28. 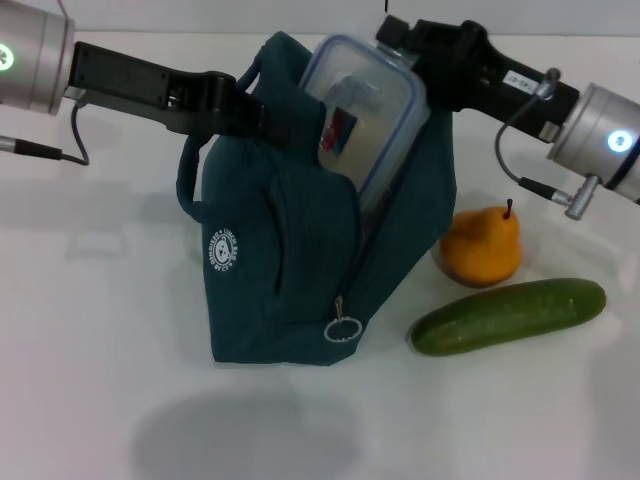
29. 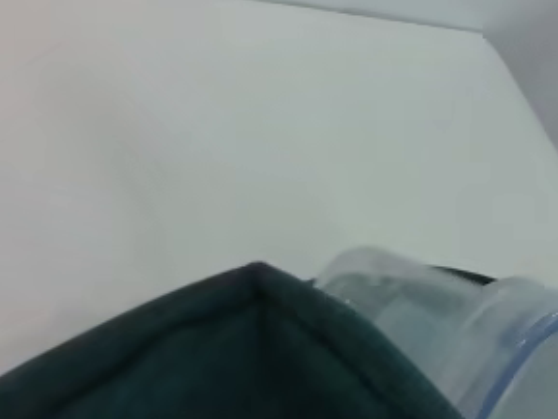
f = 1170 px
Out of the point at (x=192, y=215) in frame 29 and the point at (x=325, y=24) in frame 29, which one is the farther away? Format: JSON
{"estimate": "point at (x=325, y=24) in frame 29"}

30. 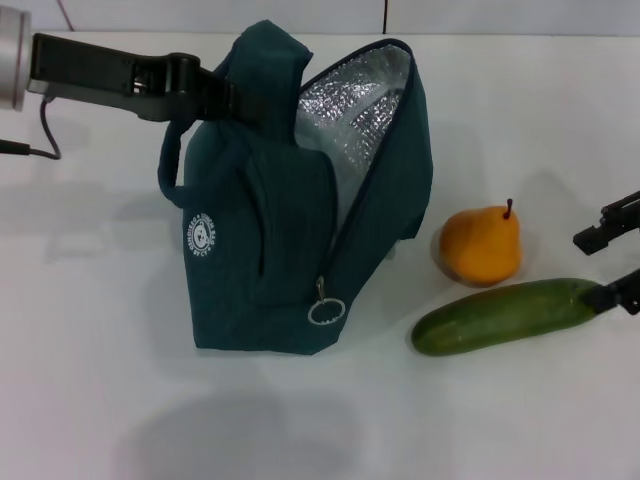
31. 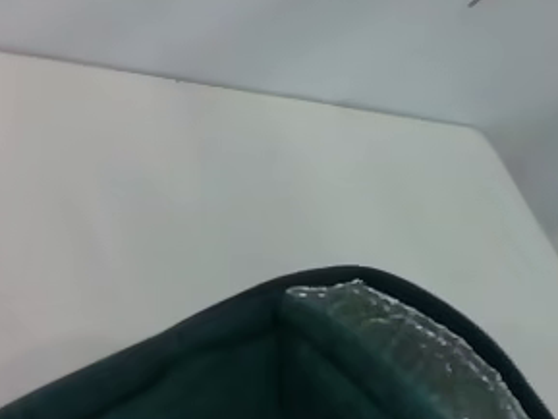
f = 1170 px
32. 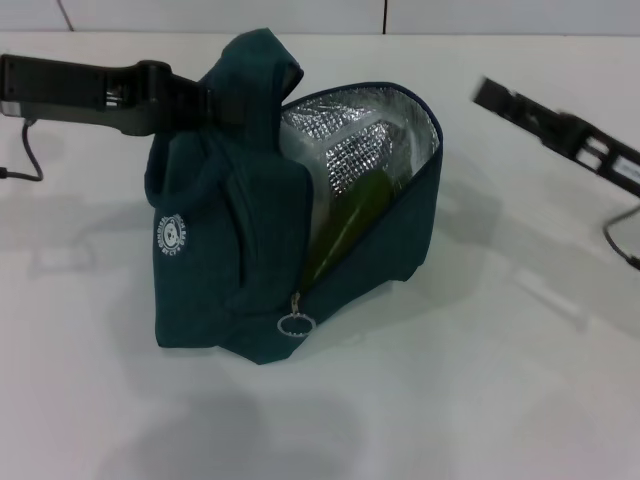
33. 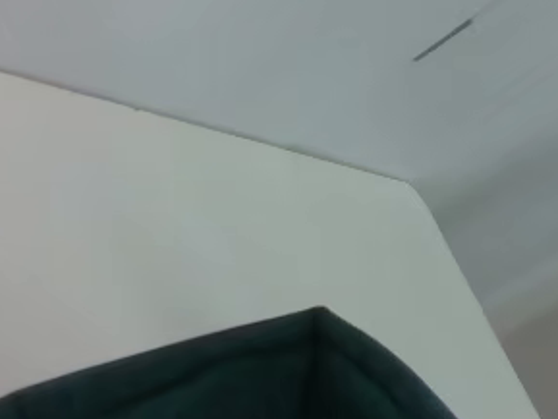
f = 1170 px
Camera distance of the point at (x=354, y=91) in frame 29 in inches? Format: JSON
{"estimate_in": 26.8}

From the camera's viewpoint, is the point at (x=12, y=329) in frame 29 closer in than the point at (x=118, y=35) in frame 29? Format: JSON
{"estimate": true}

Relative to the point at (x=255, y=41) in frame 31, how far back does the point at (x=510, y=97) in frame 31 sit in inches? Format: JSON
{"estimate_in": 10.5}

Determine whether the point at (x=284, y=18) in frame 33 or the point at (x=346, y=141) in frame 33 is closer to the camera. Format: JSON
{"estimate": "point at (x=284, y=18) in frame 33"}

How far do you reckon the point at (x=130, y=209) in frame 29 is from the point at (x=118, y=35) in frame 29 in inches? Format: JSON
{"estimate_in": 4.0}

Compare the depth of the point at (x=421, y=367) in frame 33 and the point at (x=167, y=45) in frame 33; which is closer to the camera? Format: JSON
{"estimate": "point at (x=167, y=45) in frame 33"}

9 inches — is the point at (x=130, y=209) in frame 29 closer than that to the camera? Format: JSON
{"estimate": false}

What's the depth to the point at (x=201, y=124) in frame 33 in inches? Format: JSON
{"estimate_in": 27.2}

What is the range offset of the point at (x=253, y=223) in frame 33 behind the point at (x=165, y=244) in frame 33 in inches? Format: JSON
{"estimate_in": 3.7}

